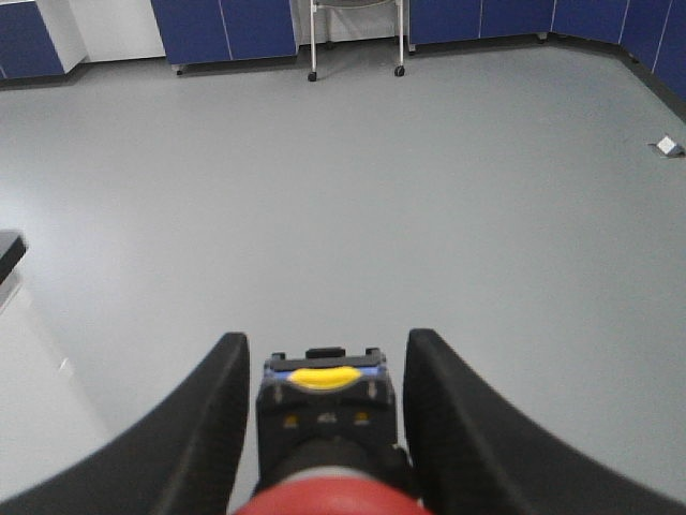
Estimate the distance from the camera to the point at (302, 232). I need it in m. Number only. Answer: 1.87
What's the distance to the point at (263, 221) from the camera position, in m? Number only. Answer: 1.95
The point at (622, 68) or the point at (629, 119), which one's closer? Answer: point at (629, 119)
